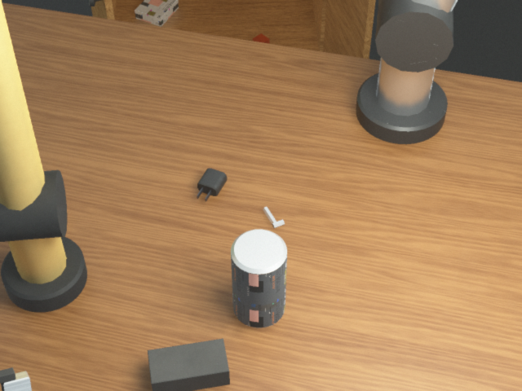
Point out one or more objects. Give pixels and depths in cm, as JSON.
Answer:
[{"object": "can", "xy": [258, 278], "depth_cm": 104.1}, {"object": "box", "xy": [189, 366], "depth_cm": 105.3}]

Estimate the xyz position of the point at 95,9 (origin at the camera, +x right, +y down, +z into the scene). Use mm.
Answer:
(-369, -415, 2010)

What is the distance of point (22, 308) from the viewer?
3.737 ft

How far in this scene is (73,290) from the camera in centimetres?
113.8

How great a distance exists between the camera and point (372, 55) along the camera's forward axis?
8.629 feet

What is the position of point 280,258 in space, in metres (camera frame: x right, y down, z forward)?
(0.023, 0.073, 1.045)

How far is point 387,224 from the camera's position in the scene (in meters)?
1.235

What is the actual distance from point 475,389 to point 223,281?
1.119 ft

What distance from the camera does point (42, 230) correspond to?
1037 millimetres

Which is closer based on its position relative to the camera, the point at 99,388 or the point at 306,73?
the point at 99,388

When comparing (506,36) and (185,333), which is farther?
(506,36)

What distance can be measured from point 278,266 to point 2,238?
1.049 feet

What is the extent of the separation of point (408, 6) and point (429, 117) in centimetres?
20.6

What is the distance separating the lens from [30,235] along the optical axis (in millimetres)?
1043

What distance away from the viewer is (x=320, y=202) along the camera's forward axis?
4.139 ft

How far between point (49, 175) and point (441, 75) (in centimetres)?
68.2

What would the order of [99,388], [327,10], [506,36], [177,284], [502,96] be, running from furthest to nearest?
1. [506,36]
2. [327,10]
3. [502,96]
4. [177,284]
5. [99,388]

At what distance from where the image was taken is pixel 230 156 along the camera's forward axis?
132.0 cm
